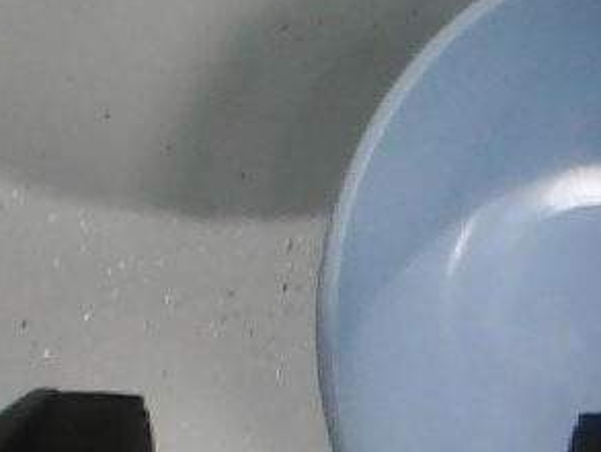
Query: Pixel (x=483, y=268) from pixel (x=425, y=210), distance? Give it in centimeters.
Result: 2.1 cm
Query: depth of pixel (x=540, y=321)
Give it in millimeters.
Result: 221 mm
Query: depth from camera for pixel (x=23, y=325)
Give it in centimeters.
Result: 21.7 cm
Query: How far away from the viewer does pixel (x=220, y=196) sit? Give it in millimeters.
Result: 223 mm
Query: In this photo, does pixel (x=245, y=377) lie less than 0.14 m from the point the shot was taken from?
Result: No
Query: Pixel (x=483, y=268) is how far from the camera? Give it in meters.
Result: 0.221 m
